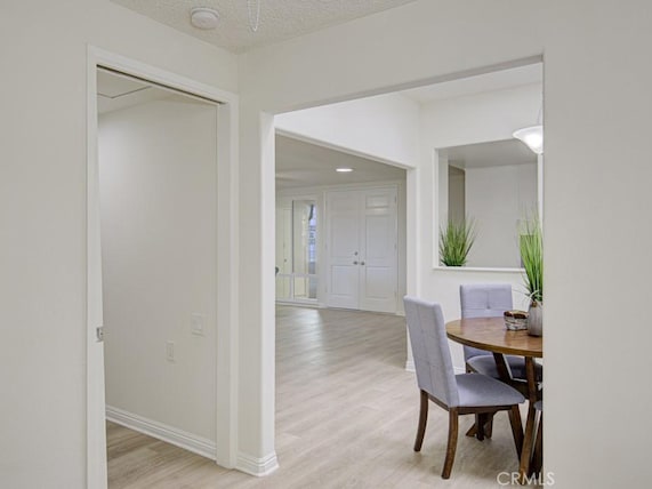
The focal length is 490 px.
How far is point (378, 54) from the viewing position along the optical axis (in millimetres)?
2381

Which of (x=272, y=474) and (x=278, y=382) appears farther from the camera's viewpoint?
(x=278, y=382)

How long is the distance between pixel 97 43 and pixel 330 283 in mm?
7758

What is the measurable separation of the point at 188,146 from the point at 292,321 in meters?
5.43

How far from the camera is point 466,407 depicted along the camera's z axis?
2.72 meters

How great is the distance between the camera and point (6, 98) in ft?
6.26

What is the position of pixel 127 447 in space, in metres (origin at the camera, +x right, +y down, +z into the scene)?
(-1.28, 1.31, 3.16)

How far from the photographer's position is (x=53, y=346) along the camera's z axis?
205 centimetres

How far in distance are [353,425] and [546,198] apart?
2.33 metres

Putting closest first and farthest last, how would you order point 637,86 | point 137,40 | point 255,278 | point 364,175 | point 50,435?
point 637,86 → point 50,435 → point 137,40 → point 255,278 → point 364,175

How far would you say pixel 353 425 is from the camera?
3.55m

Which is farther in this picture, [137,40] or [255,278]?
[255,278]

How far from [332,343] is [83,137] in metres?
4.76

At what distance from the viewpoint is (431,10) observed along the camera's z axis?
87.3 inches

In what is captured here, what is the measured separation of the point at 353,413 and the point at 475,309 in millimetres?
1263

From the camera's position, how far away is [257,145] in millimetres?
2815

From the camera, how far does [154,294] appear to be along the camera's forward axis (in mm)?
3366

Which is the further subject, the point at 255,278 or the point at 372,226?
the point at 372,226

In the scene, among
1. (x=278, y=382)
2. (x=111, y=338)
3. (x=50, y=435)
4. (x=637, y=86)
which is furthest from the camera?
(x=278, y=382)

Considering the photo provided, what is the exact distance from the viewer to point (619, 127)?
1.76 metres

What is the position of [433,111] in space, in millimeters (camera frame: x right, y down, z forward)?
(1091, -1351, 4951)

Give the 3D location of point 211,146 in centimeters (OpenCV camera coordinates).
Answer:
(-70, -59, 298)

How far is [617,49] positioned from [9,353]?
2.56 metres
